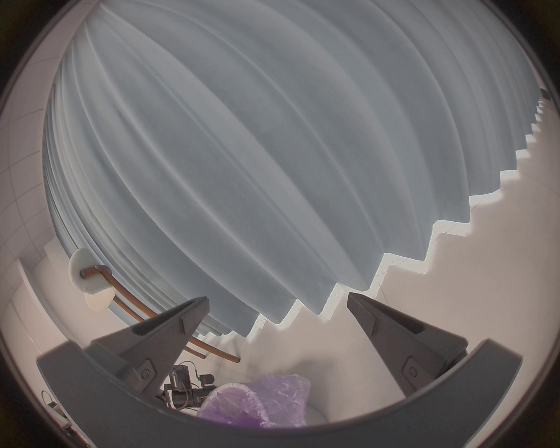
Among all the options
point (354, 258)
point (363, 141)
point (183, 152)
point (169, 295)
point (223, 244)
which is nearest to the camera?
point (363, 141)

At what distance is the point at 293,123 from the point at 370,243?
15.28 inches

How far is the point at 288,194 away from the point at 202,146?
25.1 centimetres

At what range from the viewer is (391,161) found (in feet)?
0.760

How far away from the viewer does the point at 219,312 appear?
0.574 metres

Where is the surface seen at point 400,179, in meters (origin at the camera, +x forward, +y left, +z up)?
(0.244, -0.242, 0.089)

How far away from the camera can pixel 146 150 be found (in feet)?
1.169

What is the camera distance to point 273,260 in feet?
1.358

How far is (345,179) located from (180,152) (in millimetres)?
407

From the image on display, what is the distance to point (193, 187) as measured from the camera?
324mm

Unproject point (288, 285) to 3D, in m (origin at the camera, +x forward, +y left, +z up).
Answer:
(0.431, -0.028, -0.179)

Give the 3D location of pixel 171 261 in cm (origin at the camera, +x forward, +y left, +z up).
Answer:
(50.7, 42.1, -14.3)

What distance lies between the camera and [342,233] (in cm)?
35.1

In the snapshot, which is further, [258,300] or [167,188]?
[258,300]

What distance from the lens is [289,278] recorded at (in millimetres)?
433

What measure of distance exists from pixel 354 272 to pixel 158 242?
691 millimetres

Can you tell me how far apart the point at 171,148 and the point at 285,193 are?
30.3 cm

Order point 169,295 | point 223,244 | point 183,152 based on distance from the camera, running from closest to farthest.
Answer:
1. point 183,152
2. point 223,244
3. point 169,295

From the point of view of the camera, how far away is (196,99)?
232 mm

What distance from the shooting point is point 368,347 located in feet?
1.012

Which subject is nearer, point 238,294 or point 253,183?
point 253,183

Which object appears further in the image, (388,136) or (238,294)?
(238,294)

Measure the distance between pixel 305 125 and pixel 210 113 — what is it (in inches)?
7.76
